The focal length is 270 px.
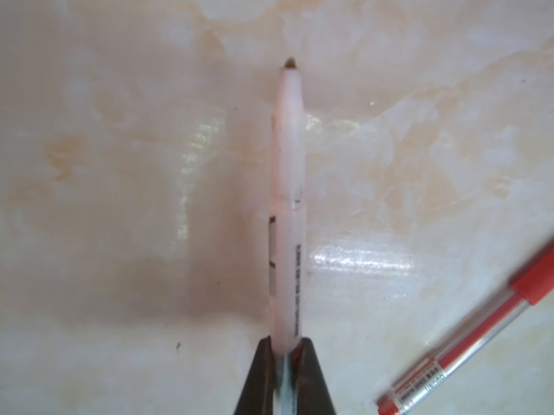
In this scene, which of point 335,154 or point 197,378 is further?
point 197,378

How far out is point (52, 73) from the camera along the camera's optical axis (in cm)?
8.3

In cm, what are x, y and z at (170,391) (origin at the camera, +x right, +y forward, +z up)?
(-4.7, 12.2, -7.6)

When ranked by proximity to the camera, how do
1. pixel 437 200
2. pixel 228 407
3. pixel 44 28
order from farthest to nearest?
pixel 228 407
pixel 437 200
pixel 44 28

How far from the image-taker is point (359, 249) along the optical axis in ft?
0.36

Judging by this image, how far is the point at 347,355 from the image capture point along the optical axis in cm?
12.5

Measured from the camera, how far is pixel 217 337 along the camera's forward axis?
11.6cm

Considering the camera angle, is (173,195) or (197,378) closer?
(173,195)

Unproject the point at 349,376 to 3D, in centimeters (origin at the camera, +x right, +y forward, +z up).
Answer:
(3.5, 12.9, -7.6)

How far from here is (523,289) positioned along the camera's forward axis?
116 millimetres

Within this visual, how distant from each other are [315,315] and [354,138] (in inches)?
2.84

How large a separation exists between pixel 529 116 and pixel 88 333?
0.629 ft

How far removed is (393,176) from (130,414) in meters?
0.15

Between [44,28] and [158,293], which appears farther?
[158,293]

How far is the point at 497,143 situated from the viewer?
102 mm

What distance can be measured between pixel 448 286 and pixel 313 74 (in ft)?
0.34

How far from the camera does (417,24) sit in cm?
8.8

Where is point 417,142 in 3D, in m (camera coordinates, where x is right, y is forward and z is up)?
(0.054, 0.099, 0.023)

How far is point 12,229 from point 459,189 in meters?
0.17

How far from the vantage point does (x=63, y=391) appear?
0.383 feet

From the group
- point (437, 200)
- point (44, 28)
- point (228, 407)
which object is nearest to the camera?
point (44, 28)

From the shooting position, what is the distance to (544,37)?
92 millimetres

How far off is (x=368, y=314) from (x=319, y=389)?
0.191 feet
